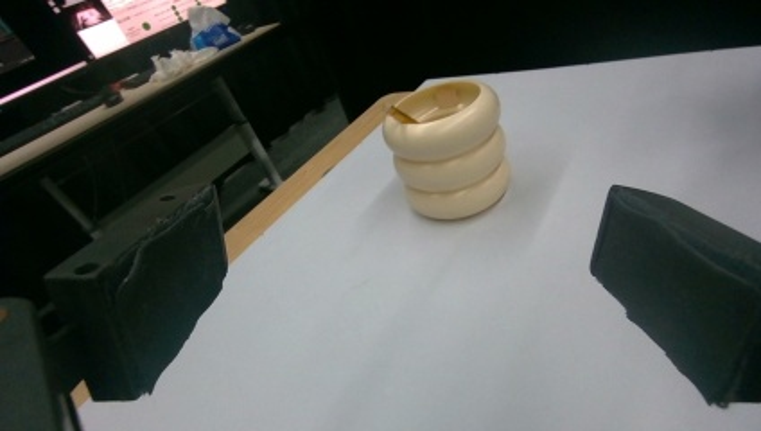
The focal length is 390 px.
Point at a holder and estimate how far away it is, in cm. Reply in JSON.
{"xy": [447, 149], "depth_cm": 31.1}
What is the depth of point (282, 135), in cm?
261.6
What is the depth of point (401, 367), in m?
0.27
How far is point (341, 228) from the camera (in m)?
0.41
